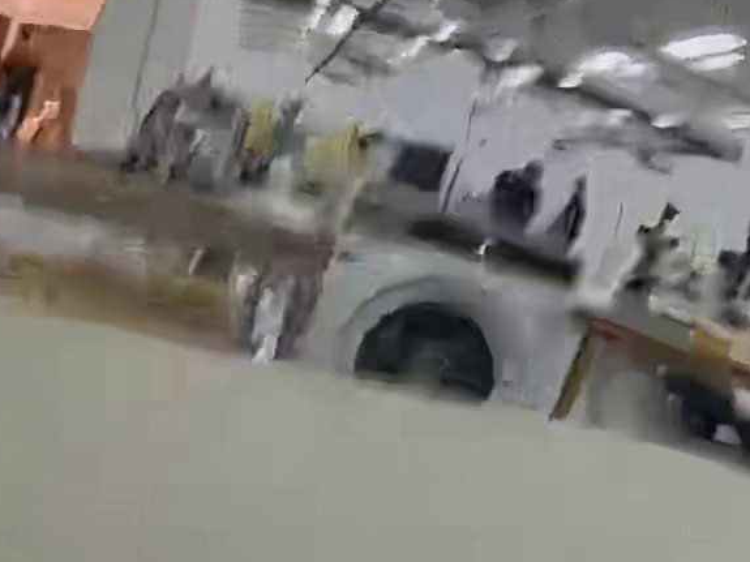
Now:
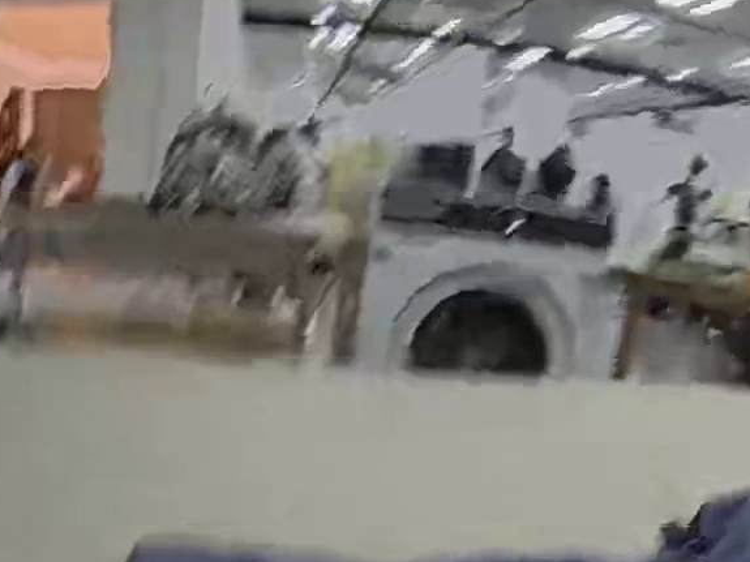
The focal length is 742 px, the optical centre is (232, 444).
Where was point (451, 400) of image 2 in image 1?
[397, 418]
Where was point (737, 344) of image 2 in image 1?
[679, 385]
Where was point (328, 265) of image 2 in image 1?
[290, 248]
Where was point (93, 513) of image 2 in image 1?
[30, 493]
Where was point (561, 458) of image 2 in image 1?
[499, 496]
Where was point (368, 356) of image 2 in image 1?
[319, 351]
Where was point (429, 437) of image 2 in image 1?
[372, 455]
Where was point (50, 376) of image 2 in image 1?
out of view
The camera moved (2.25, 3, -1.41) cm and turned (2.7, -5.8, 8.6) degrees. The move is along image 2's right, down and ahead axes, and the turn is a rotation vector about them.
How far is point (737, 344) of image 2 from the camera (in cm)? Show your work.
Same point in image 1: (679, 385)
Lens distortion: too large to triangulate
Estimated depth: about 385.6 cm
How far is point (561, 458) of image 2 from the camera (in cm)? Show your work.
Same point in image 1: (499, 496)
Lens distortion: too large to triangulate
Estimated depth: about 83.3 cm
